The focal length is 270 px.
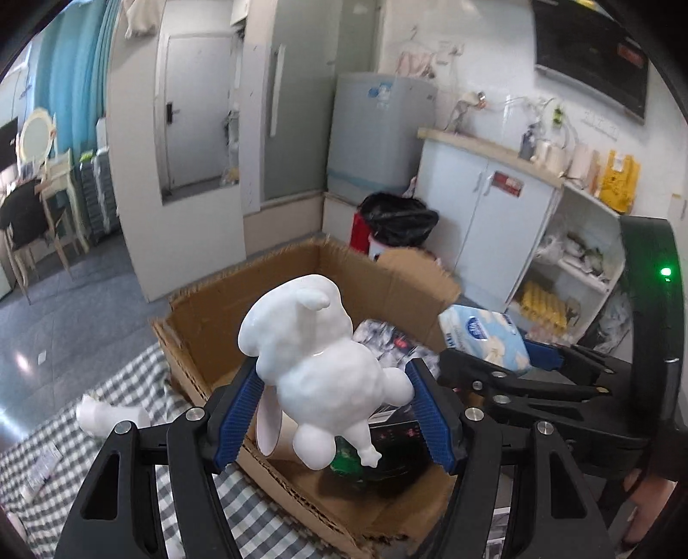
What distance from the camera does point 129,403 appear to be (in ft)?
0.750

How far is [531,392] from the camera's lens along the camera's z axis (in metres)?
0.082

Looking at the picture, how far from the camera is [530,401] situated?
77 millimetres

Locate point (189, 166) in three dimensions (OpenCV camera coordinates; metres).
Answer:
(-1.753, -1.553, 2.589)

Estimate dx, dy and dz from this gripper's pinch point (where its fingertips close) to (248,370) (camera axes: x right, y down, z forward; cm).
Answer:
(-3.4, -0.5, -3.3)

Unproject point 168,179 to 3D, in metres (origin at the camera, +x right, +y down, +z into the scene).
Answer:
(-1.977, -1.373, 2.499)

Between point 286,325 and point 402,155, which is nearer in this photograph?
point 286,325

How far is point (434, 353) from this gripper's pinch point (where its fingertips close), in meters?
0.217

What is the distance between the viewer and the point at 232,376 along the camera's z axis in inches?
13.20

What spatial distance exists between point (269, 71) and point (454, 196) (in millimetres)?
1125

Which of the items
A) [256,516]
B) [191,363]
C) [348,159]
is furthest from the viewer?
[348,159]

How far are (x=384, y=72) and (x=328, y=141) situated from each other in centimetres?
72.5

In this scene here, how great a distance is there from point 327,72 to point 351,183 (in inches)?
28.61

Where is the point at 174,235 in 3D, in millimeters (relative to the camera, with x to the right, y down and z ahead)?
(-735, -271, 1039)

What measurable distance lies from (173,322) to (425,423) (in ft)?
0.842

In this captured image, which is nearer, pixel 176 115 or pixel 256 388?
pixel 256 388

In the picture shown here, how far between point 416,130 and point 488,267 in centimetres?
83.0

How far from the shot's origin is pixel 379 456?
103 millimetres

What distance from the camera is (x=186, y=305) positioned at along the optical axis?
24.9 centimetres

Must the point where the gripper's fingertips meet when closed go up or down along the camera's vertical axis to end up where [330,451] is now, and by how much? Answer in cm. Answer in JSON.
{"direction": "down", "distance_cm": 2.8}

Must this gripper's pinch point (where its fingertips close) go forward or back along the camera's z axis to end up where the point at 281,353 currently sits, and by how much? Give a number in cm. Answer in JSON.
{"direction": "back", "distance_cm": 3.9}

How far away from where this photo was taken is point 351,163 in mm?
1389

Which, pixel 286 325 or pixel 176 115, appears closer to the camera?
pixel 286 325

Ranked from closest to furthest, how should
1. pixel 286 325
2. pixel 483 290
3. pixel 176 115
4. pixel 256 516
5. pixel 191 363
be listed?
pixel 286 325
pixel 256 516
pixel 191 363
pixel 483 290
pixel 176 115

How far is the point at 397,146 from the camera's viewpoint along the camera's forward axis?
1.187 m

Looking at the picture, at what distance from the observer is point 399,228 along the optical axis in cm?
114.1

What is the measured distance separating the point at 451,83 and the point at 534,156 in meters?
0.695
